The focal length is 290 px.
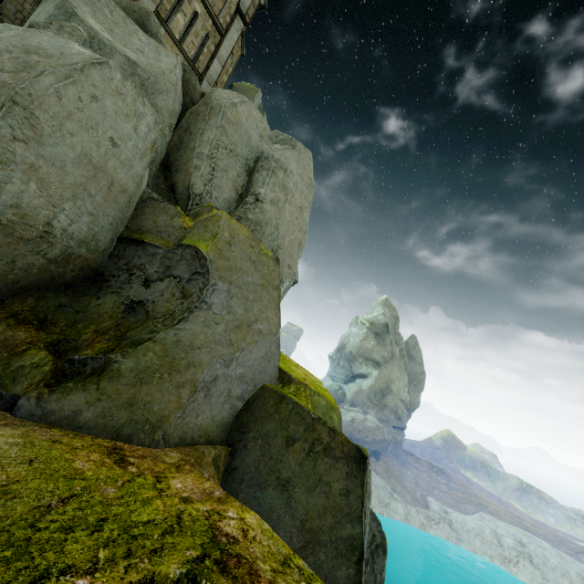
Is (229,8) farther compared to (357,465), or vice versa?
(229,8)

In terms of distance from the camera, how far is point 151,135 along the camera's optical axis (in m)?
8.08

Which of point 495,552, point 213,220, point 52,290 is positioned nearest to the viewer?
point 52,290

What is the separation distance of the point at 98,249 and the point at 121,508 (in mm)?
6081

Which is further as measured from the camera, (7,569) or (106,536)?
(106,536)

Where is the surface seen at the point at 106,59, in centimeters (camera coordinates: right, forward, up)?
(-419, 659, 524)

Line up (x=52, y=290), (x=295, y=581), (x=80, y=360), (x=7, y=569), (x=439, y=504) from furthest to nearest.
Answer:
1. (x=439, y=504)
2. (x=52, y=290)
3. (x=80, y=360)
4. (x=295, y=581)
5. (x=7, y=569)

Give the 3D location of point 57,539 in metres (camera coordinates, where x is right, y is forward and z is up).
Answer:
(-2.31, 2.88, -2.44)

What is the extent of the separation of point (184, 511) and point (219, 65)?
21.6 metres

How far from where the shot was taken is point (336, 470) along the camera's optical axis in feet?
23.5

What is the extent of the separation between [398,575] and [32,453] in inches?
1378

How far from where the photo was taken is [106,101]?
22.2 feet

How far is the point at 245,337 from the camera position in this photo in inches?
327

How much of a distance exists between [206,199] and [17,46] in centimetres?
654

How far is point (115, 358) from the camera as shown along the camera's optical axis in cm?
616

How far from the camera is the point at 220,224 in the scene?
914 cm

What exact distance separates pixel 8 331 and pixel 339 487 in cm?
795

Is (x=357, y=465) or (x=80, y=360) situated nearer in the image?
(x=80, y=360)

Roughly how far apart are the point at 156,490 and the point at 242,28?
24.3 metres

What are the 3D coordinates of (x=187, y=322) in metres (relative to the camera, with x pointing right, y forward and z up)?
(-2.63, 7.34, -0.77)

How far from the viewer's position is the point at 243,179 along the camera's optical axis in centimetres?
1367

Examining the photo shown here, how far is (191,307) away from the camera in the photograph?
755 centimetres

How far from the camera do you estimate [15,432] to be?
4504mm
